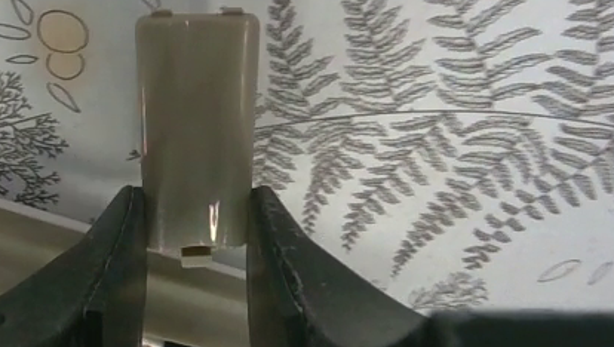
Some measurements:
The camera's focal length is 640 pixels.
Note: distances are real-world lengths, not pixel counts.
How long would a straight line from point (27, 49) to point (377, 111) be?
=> 8 cm
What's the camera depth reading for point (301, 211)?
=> 17 cm
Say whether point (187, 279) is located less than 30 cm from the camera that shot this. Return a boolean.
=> true
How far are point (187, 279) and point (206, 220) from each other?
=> 2 cm
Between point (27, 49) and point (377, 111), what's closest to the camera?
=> point (27, 49)
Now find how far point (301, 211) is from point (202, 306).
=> 4 cm
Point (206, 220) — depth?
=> 14 cm
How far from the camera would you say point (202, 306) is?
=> 15 cm
